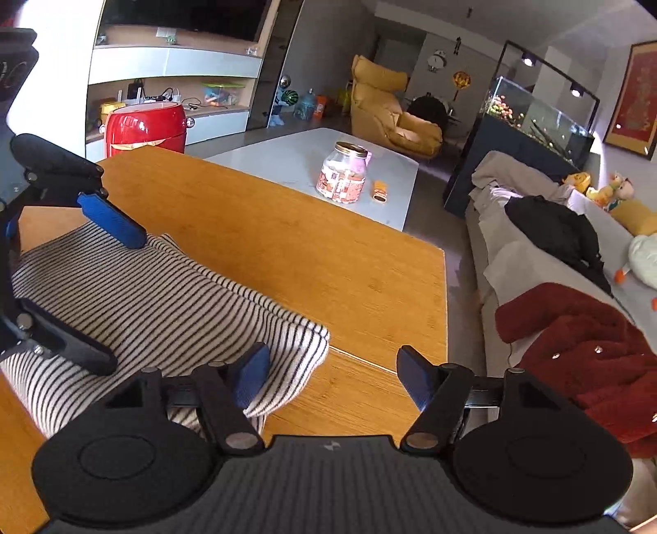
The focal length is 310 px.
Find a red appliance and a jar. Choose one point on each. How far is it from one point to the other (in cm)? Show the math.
Red appliance: pixel (160, 125), depth ≈ 64.4 cm
Jar: pixel (341, 182), depth ≈ 73.4 cm
Offset in the image plane ≈ 50.4 cm
Depth offset = 73.4 - 64.4 = 9.0 cm
Distance = √(offset in the image plane² + depth offset²) = √(50.4² + 9.0²) = 51.2 cm
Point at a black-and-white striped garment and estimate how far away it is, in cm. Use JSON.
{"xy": [156, 307], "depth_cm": 15.2}
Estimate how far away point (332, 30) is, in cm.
327.6
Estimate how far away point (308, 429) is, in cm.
18.1
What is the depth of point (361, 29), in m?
4.021
